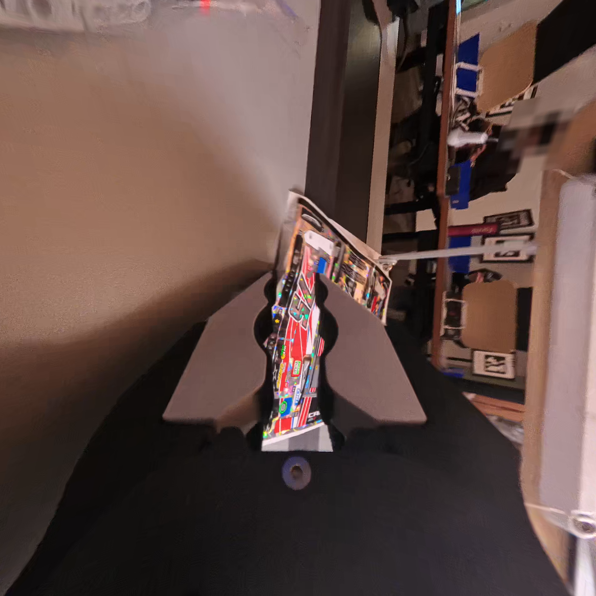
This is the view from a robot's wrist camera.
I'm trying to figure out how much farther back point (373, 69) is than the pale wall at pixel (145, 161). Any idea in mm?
187

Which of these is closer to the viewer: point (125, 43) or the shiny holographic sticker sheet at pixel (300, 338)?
point (125, 43)

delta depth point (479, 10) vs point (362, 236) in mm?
3041

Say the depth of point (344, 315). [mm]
99

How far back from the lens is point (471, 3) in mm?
3308

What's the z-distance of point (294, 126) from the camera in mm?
164

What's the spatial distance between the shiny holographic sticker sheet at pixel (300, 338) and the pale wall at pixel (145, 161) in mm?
121

